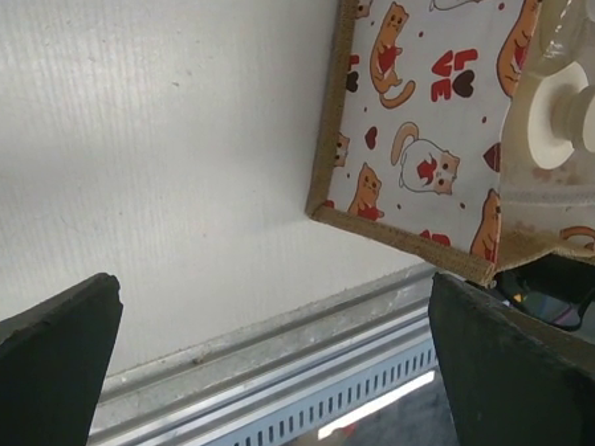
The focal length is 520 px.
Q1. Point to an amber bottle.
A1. I can't spot any amber bottle.

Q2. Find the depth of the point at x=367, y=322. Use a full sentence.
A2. The distance between the lens and the point at x=367, y=322 is 47.6 centimetres.

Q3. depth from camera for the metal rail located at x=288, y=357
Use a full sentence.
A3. The distance between the lens and the metal rail located at x=288, y=357 is 43.1 centimetres.

